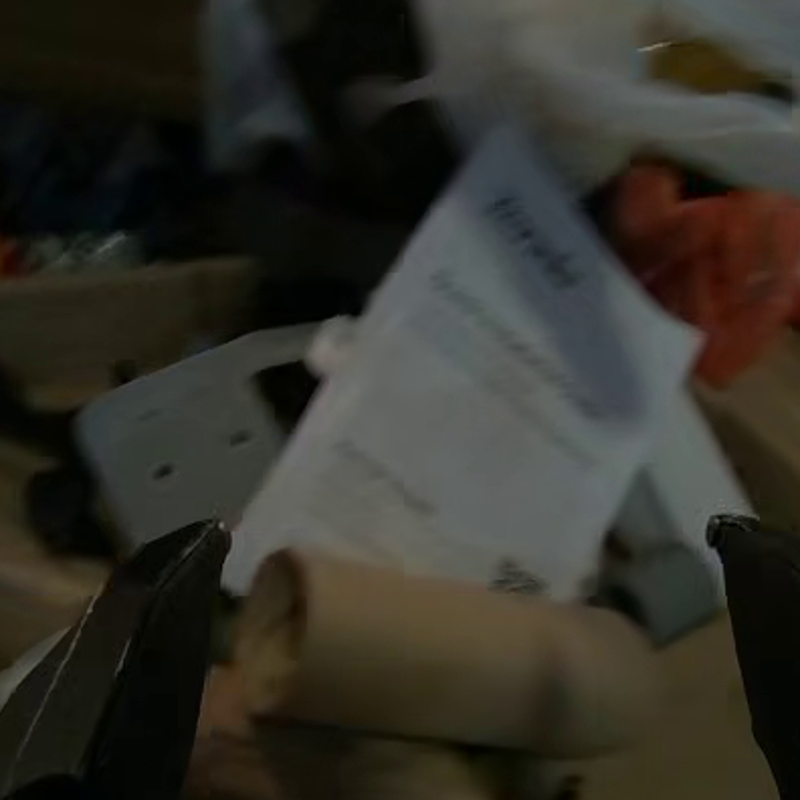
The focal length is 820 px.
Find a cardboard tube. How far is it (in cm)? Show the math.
Position in the image: (348, 645)
Endpoints: (433, 738), (459, 584)
Apparent span = √((459 − 433)² + (738 − 584)²) = 156 px
True span ≈ 3.1 cm
Depth = focal length × true span ÷ apparent span = 820 × 3.1 ÷ 156 = 16.3 cm
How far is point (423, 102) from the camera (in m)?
0.22
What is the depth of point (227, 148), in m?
0.27
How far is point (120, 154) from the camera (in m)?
0.30
